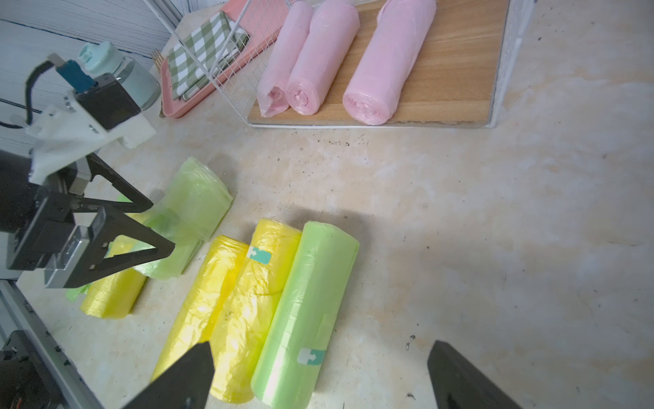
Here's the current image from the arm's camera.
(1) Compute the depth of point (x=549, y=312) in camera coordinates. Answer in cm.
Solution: 15.1cm
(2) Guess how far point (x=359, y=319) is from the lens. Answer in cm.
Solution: 19.4cm
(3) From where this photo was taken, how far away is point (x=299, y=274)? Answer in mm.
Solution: 177mm
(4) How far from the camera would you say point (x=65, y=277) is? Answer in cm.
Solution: 17.3cm
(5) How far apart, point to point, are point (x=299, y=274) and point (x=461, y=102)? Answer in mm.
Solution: 204mm
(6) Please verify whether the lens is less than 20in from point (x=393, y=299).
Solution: Yes
